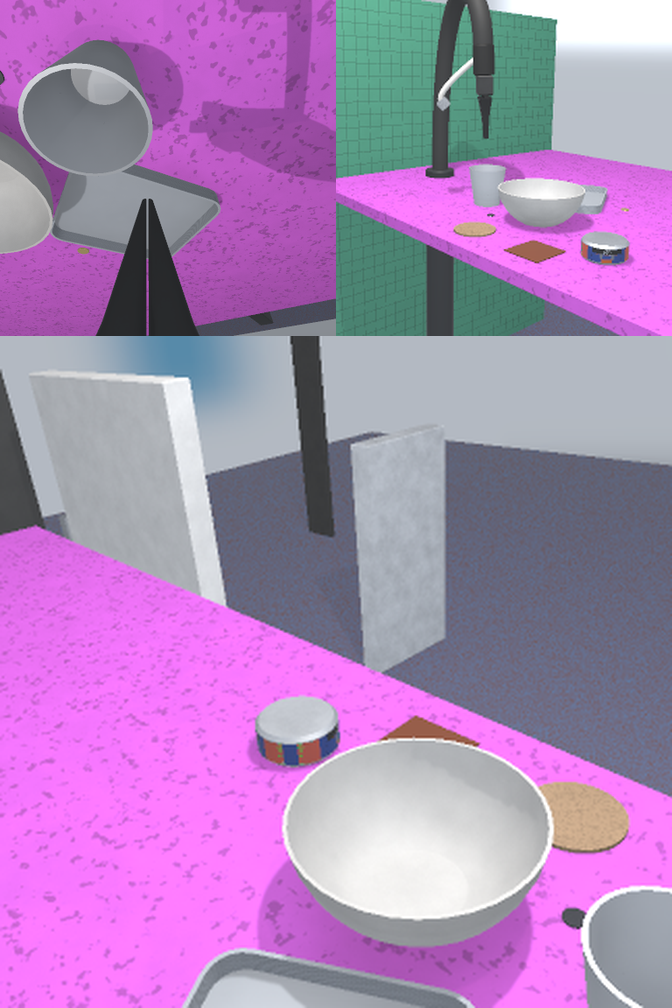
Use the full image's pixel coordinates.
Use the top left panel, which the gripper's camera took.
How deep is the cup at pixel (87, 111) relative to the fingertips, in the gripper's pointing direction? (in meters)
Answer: about 0.139 m
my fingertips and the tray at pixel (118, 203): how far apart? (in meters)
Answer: about 0.249 m
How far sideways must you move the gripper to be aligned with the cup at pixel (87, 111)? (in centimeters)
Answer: 5.7 cm left
